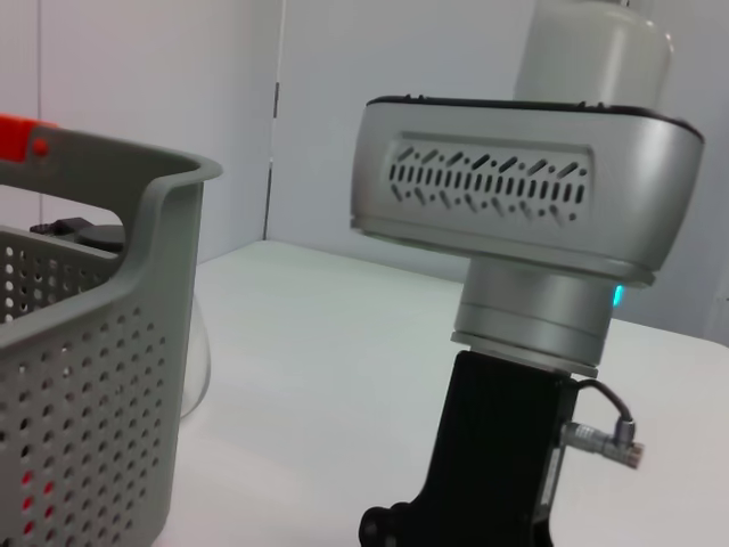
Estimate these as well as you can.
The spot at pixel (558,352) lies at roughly twenty-five centimetres from the camera.
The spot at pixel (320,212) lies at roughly ninety-one centimetres from the camera.
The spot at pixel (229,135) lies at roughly eighty-one centimetres from the camera.
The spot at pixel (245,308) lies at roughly sixty-eight centimetres from the camera.
